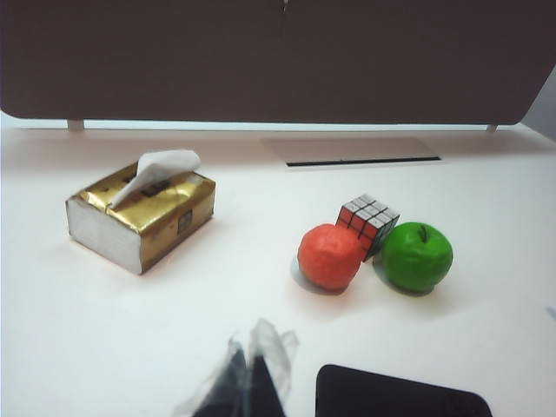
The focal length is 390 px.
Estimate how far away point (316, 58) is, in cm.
71.4
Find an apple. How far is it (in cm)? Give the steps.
Pixel: (418, 255)
Edge pixels: (400, 287), (431, 226)
Apparent size = √((431 − 400)² + (287 − 226)²) = 68 px
Physical size ≈ 8.4 cm
Depth = focal length × physical size / apparent size = 390 × 8.4 / 68 = 48.2 cm
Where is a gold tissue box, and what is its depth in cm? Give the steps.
Pixel: (134, 234)
Edge pixels: (90, 248), (183, 172)
Apparent size = √((183 − 90)² + (248 − 172)²) = 120 px
Physical size ≈ 13.2 cm
Depth = focal length × physical size / apparent size = 390 × 13.2 / 120 = 42.9 cm
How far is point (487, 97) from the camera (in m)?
0.98
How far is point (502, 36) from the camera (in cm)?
87.0
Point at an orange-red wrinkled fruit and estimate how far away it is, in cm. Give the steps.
Pixel: (331, 254)
Edge pixels: (301, 242), (357, 270)
Apparent size = √((357 − 301)² + (270 − 242)²) = 63 px
Physical size ≈ 6.9 cm
Depth = focal length × physical size / apparent size = 390 × 6.9 / 63 = 42.7 cm
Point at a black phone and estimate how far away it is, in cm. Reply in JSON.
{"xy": [348, 393], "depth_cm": 34.7}
